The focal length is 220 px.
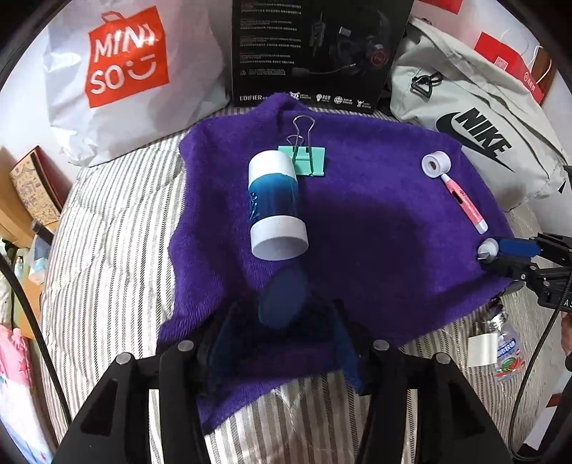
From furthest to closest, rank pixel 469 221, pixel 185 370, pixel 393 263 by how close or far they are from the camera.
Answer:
pixel 469 221 → pixel 393 263 → pixel 185 370

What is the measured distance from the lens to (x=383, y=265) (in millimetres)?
156

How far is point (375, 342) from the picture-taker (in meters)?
0.076

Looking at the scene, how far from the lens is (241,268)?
145mm

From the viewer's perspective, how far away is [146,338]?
0.404 ft

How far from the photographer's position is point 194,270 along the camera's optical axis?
0.366 feet

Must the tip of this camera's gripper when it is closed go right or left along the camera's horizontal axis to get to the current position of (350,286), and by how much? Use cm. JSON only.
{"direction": "right", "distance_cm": 4.7}

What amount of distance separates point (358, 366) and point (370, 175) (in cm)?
18.4

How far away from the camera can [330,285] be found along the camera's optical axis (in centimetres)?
14.7

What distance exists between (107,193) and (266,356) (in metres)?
0.222

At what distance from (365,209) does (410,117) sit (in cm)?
21.7

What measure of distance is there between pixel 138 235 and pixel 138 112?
0.125 meters

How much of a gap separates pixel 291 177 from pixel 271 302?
0.285 ft

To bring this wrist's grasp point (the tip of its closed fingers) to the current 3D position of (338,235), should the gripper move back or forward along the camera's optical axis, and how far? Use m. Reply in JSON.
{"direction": "forward", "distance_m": 0.034}

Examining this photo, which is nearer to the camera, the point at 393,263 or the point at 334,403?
the point at 334,403

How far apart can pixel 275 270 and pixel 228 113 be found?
0.220 metres

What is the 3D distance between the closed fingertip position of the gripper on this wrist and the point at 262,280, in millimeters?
23

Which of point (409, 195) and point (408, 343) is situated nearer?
point (408, 343)

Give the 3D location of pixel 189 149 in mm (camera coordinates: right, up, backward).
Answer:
(-78, 82, -158)

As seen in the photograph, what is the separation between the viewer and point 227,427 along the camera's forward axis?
0.102 metres

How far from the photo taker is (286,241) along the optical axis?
4.99 inches

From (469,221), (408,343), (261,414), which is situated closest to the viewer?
(261,414)

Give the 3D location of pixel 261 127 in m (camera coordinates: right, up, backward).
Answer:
(-0.020, 0.110, -0.179)

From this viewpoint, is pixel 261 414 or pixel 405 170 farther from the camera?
pixel 405 170

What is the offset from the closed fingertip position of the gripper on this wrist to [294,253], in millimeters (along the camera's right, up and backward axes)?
(7, 30, -12)

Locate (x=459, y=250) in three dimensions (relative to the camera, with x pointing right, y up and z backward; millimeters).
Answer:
(181, -3, -171)

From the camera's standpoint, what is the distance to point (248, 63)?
18.9 centimetres
